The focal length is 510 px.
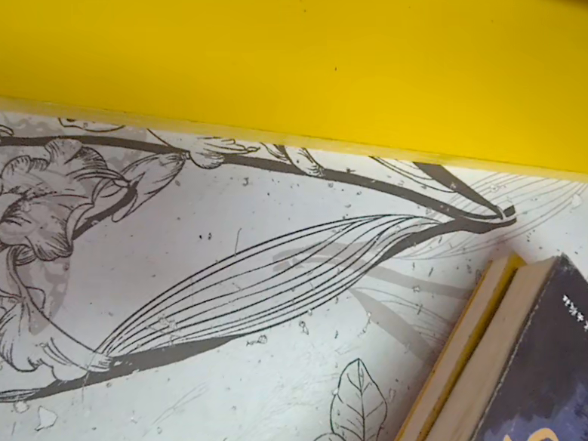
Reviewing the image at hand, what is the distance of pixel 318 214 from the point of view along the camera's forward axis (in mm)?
250

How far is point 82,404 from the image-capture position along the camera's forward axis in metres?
0.191

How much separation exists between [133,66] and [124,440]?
14.5cm

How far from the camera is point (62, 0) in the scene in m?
0.214

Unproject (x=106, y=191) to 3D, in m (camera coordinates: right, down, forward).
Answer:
(-0.080, -0.011, 0.213)

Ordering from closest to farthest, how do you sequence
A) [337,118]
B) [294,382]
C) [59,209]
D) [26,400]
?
[26,400] < [59,209] < [294,382] < [337,118]

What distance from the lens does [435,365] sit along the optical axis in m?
0.250

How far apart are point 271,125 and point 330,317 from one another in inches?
3.48

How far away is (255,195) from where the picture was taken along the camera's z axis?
239 millimetres

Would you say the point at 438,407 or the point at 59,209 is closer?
the point at 59,209

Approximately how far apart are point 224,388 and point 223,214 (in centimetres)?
7.1

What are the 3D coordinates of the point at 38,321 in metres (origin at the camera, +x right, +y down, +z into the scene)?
(-0.099, 0.037, 0.192)

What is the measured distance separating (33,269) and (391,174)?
0.576ft

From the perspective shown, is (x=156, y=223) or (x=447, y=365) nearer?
(x=156, y=223)

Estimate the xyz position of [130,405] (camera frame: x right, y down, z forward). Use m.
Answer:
(-0.065, 0.068, 0.198)

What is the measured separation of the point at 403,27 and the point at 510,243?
12.7 cm

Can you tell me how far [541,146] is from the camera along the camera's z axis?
303 mm

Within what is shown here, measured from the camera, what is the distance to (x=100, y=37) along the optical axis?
21.6 centimetres

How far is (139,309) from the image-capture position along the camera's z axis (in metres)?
0.207

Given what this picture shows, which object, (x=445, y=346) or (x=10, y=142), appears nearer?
(x=10, y=142)

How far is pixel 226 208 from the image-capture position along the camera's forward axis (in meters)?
0.232

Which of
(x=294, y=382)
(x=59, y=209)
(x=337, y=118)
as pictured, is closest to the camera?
(x=59, y=209)

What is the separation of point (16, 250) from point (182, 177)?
7.3 centimetres
